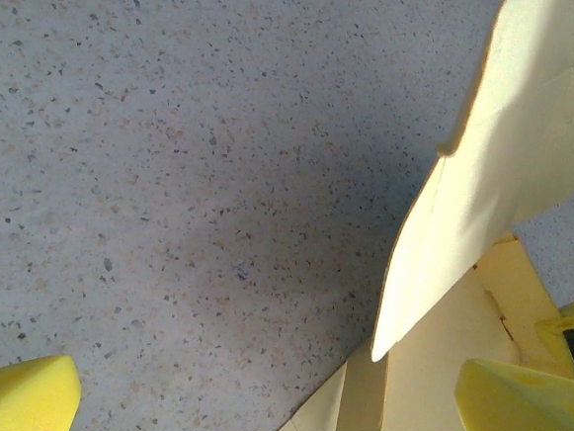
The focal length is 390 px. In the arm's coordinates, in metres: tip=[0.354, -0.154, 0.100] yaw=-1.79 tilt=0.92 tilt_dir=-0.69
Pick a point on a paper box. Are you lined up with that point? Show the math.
Paper box: at (465, 297)
Going straight down, the gripper lands at: (164, 370)
Error right in the picture: about 0.215 m
Error up in the picture: about 0.049 m
Picture right, in the arm's axes = (cos(yaw), sin(yaw)) = (cos(-1.79), sin(-1.79)) = (-0.217, -0.976)
Picture up, in the arm's axes = (-sin(yaw), cos(yaw)) = (0.976, -0.217)
Move = error right * picture right + error up * picture up = 0.215 * (-0.217, -0.976) + 0.049 * (0.976, -0.217) = (0.001, -0.220) m
New position = tip + move = (0.354, -0.154) + (0.001, -0.220) = (0.355, -0.374) m
Distance to move = sqrt(0.001^2 + (-0.220)^2) = 0.220 m
Lined up (within 0.02 m)? 0.220 >= 0.02, so no
